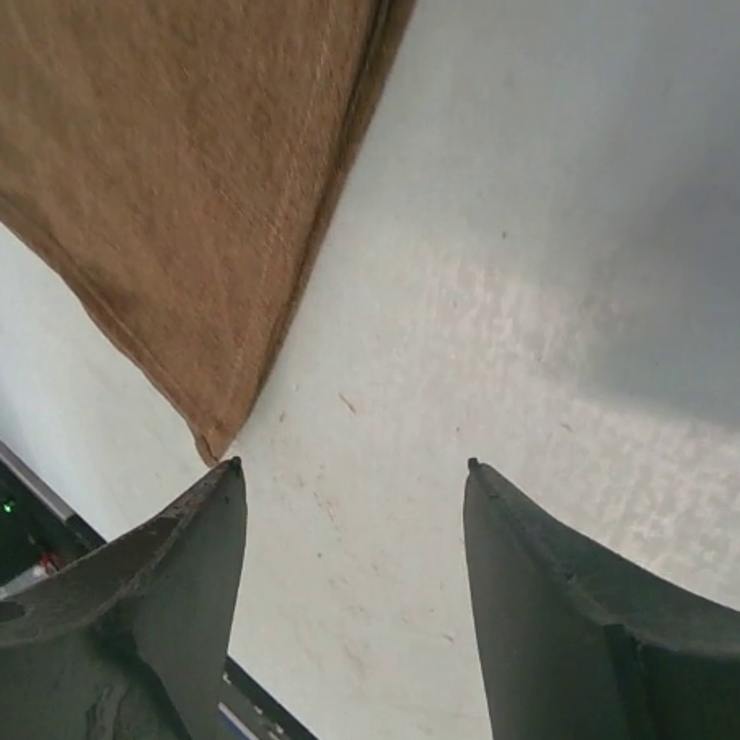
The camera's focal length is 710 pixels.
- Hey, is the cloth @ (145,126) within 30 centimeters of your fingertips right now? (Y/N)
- Y.
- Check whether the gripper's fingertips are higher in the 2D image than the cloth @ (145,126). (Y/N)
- N.
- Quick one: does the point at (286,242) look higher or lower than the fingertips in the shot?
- Higher.
